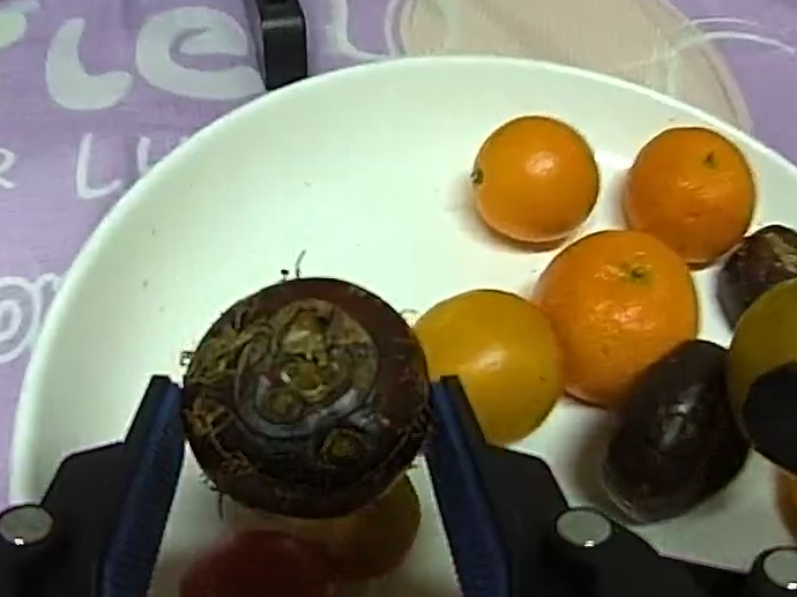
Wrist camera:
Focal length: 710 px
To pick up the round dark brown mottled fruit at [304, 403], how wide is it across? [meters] about 0.041 m
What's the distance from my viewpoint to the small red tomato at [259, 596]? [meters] about 0.115 m
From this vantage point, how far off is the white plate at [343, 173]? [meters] about 0.208 m
